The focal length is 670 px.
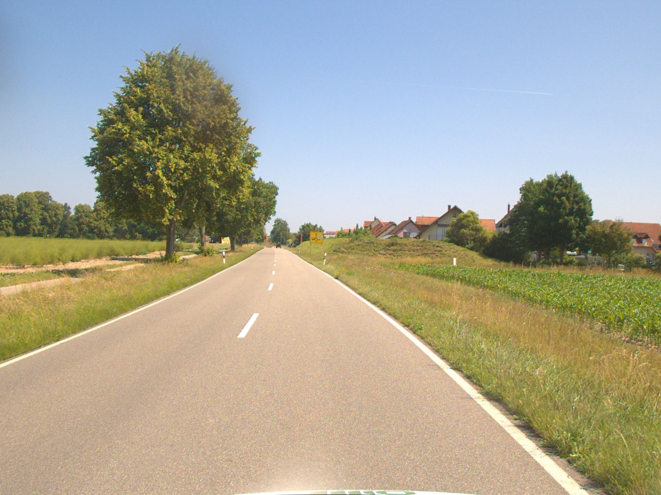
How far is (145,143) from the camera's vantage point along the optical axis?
34.5m

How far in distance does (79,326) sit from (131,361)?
12.7ft

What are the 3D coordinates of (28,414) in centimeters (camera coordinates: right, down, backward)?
(-281, 148, -620)

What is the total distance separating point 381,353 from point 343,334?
2130 mm

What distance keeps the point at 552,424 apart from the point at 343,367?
134 inches

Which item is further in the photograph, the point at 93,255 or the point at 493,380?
the point at 93,255

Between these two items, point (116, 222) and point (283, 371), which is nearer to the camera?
point (283, 371)

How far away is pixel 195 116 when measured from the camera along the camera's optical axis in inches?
1425

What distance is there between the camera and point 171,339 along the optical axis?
11111 mm

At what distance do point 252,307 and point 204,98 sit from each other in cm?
2396

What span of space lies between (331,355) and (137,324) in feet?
18.0

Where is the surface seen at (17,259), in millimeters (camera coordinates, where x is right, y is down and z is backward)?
(-20279, 747, -43211)

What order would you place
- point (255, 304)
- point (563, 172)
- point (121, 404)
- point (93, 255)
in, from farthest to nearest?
point (563, 172), point (93, 255), point (255, 304), point (121, 404)

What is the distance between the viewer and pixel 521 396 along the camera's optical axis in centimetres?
620

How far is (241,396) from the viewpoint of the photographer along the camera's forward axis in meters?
6.80

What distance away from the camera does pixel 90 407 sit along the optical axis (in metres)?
6.45

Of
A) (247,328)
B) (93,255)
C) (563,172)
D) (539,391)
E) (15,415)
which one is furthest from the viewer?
(563,172)

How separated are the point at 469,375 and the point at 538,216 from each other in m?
74.5

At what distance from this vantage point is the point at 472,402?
21.4 ft

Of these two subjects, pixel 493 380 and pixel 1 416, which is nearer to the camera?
pixel 1 416

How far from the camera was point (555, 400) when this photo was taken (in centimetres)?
619

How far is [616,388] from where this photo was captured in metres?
7.11

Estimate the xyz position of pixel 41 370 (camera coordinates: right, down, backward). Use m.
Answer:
(-3.68, 1.49, -8.49)
